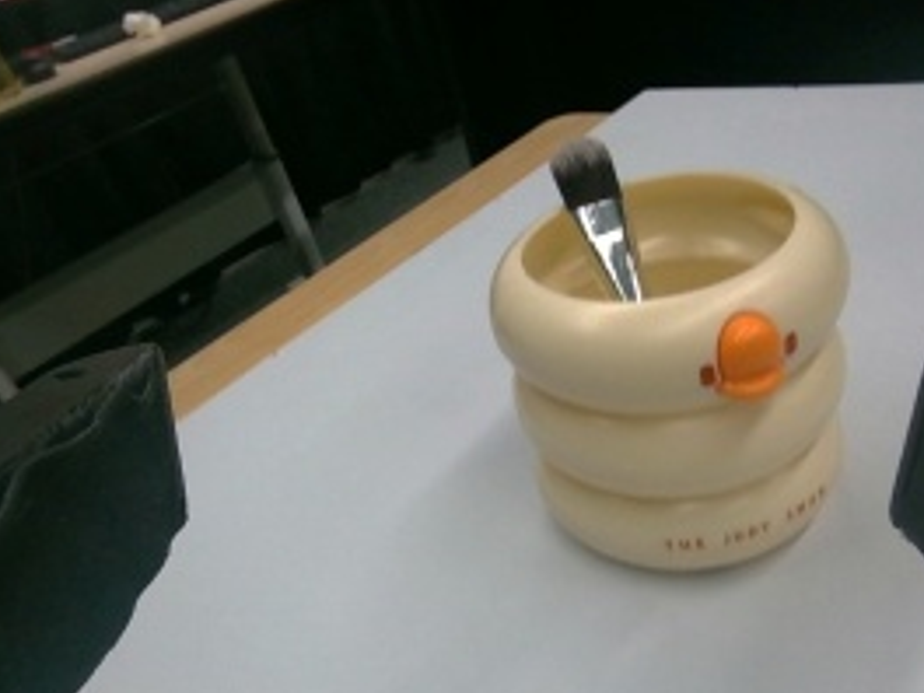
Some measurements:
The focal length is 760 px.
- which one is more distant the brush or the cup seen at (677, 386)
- The brush.
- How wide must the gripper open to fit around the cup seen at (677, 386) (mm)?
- 93mm.
